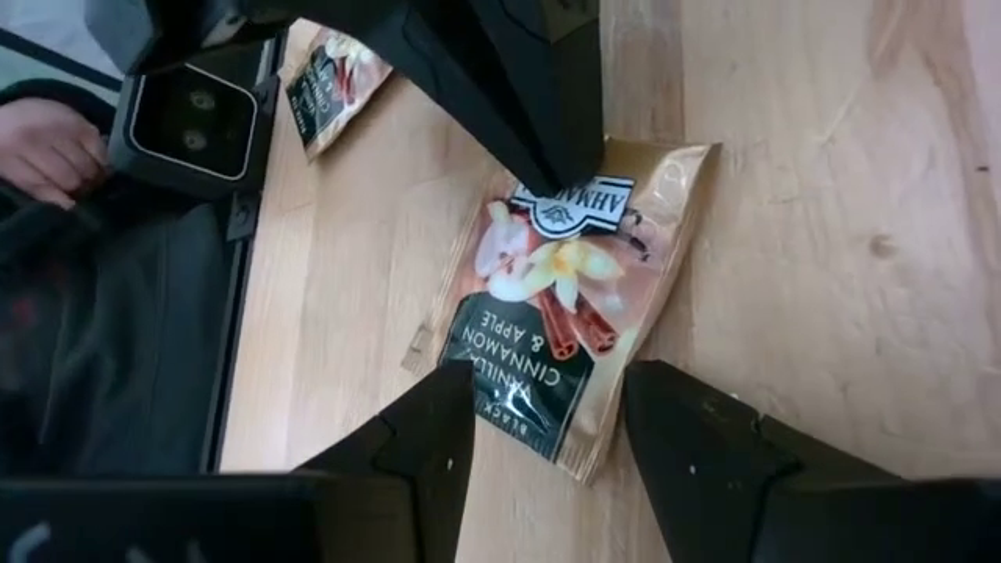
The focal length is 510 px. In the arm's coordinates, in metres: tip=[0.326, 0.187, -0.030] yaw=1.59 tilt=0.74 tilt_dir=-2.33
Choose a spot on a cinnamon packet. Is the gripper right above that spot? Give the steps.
Cinnamon packet: at (565, 265)
Where the gripper would land: (551, 368)
Error right in the image ≈ 0.004 m
Error up in the image ≈ 0.022 m
Image right, in the arm's axes = (cos(yaw), sin(yaw)) = (cos(1.59), sin(1.59)) = (-0.019, 1.000)
Image up, in the arm's axes = (-sin(yaw), cos(yaw)) = (-1.000, -0.019)
Move = error right × image right + error up × image up = 0.004 × (-0.019, 1.000) + 0.022 × (-1.000, -0.019) = (-0.022, 0.004) m
Target = tip + move = (0.326, 0.187) + (-0.022, 0.004) = (0.304, 0.191) m
Distance to move = √((-0.022)² + 0.004²) = 0.022 m
Lined up (within 0.02 m)? 0.022 ≥ 0.02, so no
